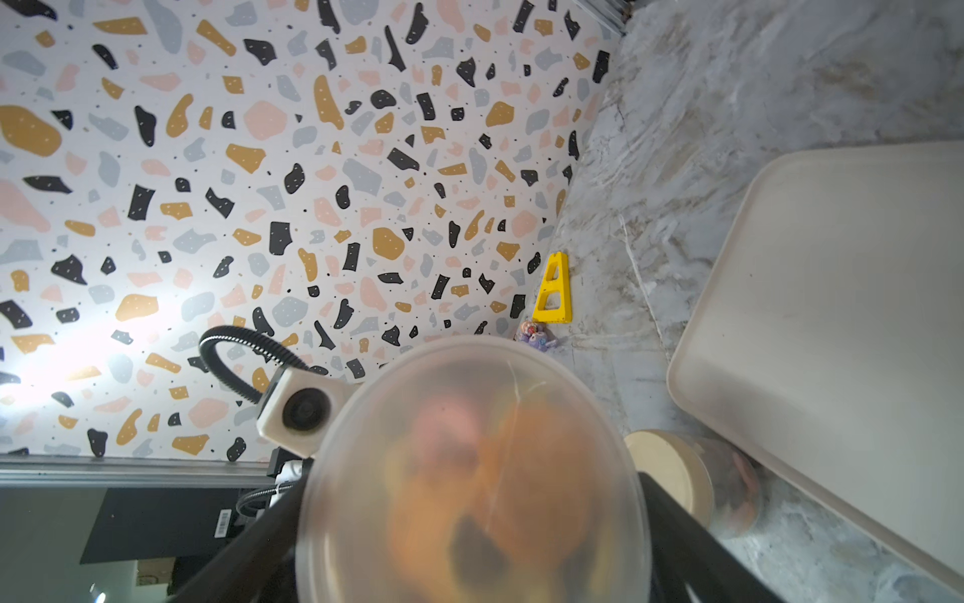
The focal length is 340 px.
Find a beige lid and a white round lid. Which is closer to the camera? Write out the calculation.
Beige lid: pixel (660, 453), depth ≈ 28.8 cm
White round lid: pixel (473, 495), depth ≈ 8.8 cm
Depths: 8.8 < 28.8
Closer: white round lid
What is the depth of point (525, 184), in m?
0.722
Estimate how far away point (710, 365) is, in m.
0.368
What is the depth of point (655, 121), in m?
0.517
